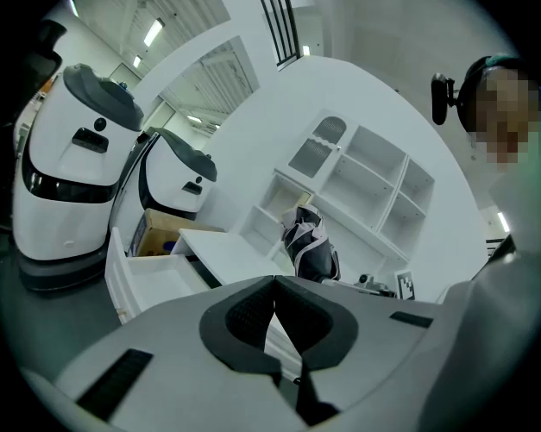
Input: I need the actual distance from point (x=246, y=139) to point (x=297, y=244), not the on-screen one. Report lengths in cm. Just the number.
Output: 129.7
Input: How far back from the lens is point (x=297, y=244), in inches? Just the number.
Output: 7.5
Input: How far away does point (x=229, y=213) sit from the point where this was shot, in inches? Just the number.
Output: 41.1
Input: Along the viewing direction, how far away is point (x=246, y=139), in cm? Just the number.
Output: 116.9
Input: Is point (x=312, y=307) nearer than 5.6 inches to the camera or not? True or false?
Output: True.
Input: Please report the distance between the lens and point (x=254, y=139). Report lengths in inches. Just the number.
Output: 45.1
